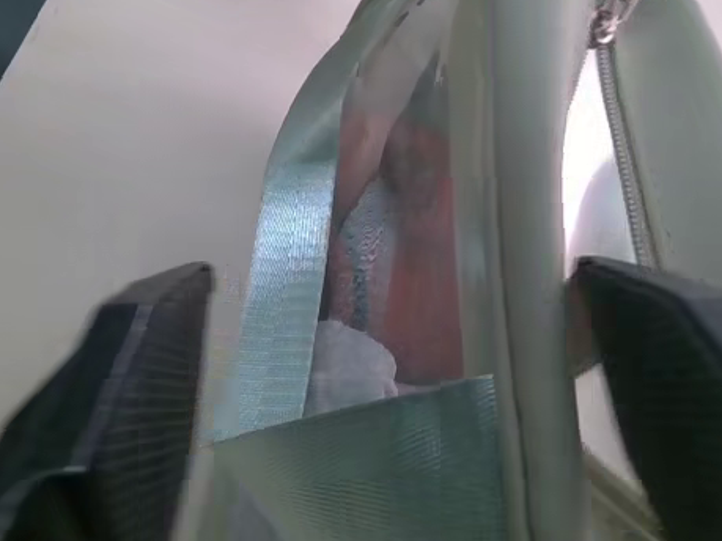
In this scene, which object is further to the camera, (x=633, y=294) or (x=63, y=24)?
(x=63, y=24)

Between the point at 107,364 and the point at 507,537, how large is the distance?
0.180ft

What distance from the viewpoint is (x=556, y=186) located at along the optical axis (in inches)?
3.92

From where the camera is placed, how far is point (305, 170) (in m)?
0.154

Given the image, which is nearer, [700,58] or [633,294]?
[633,294]

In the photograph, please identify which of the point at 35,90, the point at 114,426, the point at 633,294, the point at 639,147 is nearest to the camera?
the point at 114,426

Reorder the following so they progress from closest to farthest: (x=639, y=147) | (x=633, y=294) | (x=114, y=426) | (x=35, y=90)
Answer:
1. (x=114, y=426)
2. (x=633, y=294)
3. (x=639, y=147)
4. (x=35, y=90)

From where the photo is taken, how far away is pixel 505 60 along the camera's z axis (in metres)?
0.103

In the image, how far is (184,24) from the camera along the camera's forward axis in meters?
0.291

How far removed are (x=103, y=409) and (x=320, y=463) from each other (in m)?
0.052

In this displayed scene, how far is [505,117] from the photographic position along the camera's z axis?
10.1 centimetres

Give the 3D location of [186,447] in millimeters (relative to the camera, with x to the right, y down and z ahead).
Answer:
(-24, 24, 84)

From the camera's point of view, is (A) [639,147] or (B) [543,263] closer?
(B) [543,263]

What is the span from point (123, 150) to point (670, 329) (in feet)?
0.729

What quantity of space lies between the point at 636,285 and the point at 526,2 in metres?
0.054

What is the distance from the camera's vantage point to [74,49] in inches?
10.15

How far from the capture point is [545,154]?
0.100 meters

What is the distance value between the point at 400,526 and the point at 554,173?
59 millimetres

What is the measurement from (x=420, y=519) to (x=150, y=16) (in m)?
0.269

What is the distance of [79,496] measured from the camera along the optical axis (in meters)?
0.058

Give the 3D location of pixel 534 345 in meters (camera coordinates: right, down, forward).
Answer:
(0.024, 0.011, 0.089)

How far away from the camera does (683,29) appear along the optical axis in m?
0.136

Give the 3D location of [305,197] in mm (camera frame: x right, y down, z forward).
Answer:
(-14, -18, 156)
